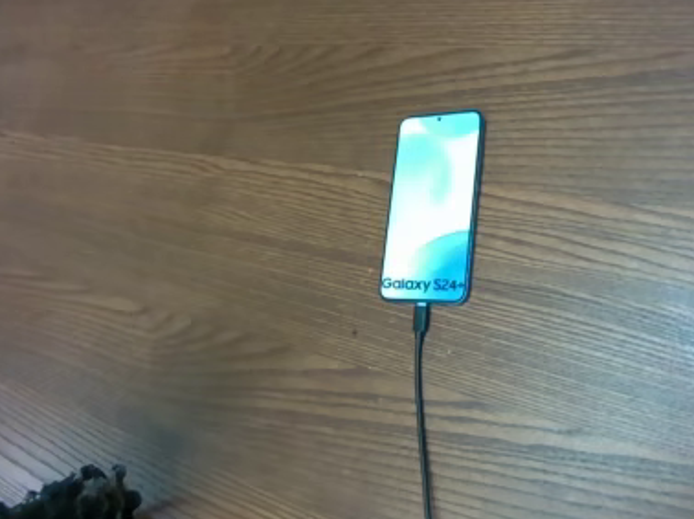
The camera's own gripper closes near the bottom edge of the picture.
### Check whether the end effector's approach axis comes within 10mm of the phone at (439, 138).
[A] Yes [B] No
[B] No

### What's the range from the camera to the phone at (439, 138)?
[A] 490mm [B] 729mm
[A] 490mm

